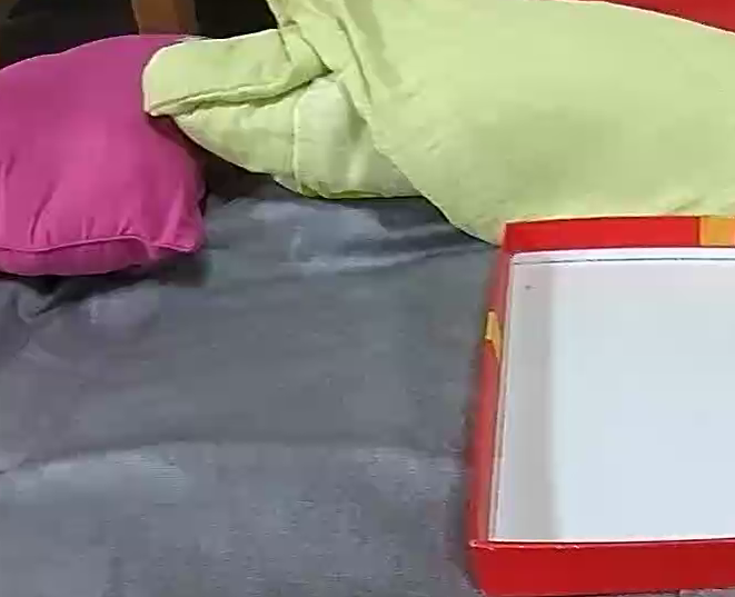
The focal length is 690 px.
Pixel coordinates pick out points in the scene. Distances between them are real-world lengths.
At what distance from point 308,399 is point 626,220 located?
229 millimetres

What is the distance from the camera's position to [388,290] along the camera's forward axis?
445 mm

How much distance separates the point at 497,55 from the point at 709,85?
14.1 centimetres

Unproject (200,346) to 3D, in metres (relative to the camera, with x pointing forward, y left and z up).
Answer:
(0.448, 0.111, -0.028)

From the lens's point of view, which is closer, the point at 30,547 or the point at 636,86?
the point at 30,547

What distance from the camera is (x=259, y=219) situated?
557mm

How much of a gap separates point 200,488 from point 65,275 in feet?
1.026

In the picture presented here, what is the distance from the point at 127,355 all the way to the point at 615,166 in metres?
0.354

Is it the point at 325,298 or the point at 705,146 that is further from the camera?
the point at 325,298

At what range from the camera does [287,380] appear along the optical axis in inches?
14.87

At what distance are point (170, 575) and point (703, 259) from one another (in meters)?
0.361

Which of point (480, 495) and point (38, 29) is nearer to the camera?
point (480, 495)

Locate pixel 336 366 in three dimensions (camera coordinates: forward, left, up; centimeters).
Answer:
(37.9, 1.7, -3.7)

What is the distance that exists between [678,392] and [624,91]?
0.220 metres

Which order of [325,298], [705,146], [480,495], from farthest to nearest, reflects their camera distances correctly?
[325,298]
[705,146]
[480,495]

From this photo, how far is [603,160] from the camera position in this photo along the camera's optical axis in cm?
42.5

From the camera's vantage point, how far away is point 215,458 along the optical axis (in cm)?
32.5

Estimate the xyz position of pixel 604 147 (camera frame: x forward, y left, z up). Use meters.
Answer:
(0.423, -0.149, 0.105)

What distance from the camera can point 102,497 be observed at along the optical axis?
31.9 cm

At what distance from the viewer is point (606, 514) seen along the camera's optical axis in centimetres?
24.2

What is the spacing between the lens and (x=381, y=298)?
1.436ft

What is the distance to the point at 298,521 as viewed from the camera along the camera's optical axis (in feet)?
0.906

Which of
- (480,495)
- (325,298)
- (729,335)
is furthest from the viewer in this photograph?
(325,298)
